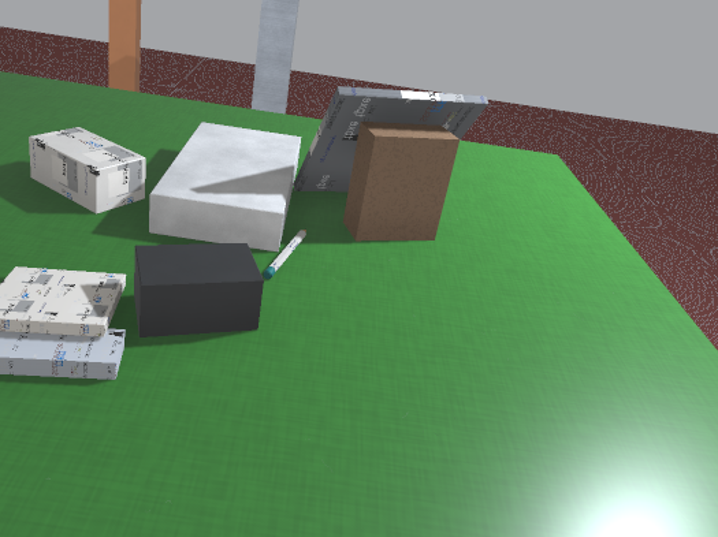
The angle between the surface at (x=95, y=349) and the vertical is 90°.
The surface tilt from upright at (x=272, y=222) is 0°.
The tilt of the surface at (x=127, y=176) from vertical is 0°.
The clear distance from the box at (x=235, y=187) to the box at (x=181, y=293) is 7.7 centimeters.
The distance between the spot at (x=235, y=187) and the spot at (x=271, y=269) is 11.1 centimeters.
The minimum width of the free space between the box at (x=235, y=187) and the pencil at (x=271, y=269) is 0.5 centimeters.
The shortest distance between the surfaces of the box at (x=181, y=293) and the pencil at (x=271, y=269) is 2.9 centimeters.
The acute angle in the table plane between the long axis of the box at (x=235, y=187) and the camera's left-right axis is 90°.
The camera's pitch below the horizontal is 29°.
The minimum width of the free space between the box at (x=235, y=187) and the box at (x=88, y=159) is 2.5 centimeters.
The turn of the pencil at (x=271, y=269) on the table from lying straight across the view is 75°.
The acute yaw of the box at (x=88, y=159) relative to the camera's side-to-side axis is 33°.
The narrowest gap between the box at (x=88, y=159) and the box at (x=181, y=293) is 15.3 centimeters.
